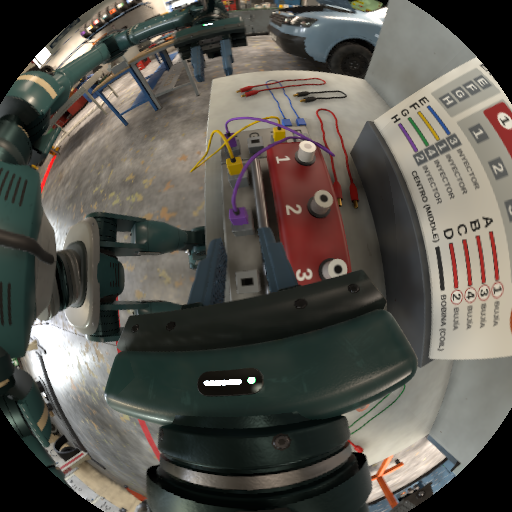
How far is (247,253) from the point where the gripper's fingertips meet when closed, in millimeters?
101

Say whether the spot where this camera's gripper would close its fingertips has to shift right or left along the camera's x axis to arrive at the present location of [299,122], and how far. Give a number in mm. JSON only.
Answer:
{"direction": "right", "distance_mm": 116}

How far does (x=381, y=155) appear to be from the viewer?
22.3 cm

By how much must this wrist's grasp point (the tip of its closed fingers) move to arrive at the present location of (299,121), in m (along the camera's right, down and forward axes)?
(0.117, -0.313, 0.187)

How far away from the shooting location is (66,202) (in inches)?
58.53

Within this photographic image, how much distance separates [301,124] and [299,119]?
0.020m

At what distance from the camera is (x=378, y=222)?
0.936 feet

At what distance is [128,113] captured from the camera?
1.626 m

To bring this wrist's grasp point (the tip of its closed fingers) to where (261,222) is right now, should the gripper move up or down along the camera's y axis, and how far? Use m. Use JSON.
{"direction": "up", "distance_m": 0.034}

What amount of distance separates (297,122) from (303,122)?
15 mm

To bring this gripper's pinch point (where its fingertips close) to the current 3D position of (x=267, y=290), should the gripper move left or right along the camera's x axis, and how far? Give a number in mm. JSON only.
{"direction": "right", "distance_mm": 27}

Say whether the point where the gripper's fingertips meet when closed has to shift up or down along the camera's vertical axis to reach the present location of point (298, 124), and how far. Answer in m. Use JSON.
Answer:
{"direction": "up", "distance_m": 0.303}

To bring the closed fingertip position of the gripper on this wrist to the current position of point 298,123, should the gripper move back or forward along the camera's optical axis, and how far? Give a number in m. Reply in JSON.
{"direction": "forward", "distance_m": 0.187}

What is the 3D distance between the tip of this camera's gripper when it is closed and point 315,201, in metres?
0.098

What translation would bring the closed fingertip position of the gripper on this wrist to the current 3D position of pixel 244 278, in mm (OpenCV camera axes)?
(-2, 39, 67)

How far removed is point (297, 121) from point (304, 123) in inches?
0.70

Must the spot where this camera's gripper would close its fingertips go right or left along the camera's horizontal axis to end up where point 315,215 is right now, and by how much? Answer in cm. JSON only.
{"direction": "right", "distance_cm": 8.4}

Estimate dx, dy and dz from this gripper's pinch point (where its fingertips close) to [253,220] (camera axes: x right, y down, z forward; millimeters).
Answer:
(8, -41, 107)

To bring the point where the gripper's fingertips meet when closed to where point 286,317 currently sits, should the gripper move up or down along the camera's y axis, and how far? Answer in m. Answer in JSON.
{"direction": "down", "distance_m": 0.031}

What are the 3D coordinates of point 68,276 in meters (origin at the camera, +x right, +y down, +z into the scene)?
(-0.391, 0.043, 0.225)
